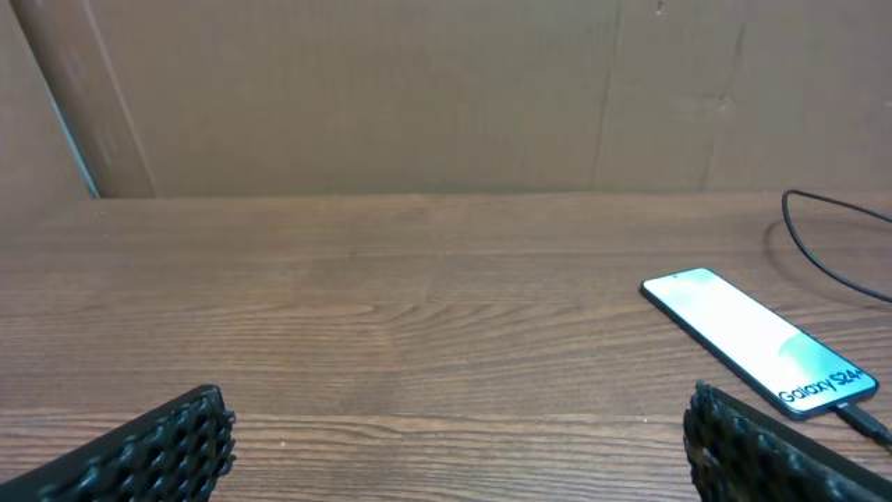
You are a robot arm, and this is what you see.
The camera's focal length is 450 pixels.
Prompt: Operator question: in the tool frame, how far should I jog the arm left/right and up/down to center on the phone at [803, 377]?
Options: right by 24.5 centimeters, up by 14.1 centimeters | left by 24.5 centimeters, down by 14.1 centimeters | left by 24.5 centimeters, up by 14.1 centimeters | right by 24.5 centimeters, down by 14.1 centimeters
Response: right by 24.5 centimeters, down by 14.1 centimeters

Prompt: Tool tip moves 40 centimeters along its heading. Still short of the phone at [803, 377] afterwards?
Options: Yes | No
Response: No

